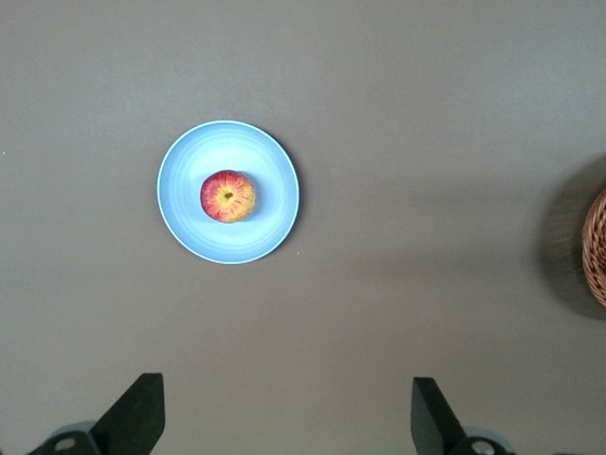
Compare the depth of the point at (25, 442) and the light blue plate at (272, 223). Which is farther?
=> The point at (25, 442) is the more distant one.
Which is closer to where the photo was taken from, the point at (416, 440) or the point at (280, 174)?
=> The point at (416, 440) is closer to the camera.
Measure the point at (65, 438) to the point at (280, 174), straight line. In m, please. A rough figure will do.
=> ~0.50m
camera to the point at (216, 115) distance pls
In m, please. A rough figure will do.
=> Somewhere near 0.59m.
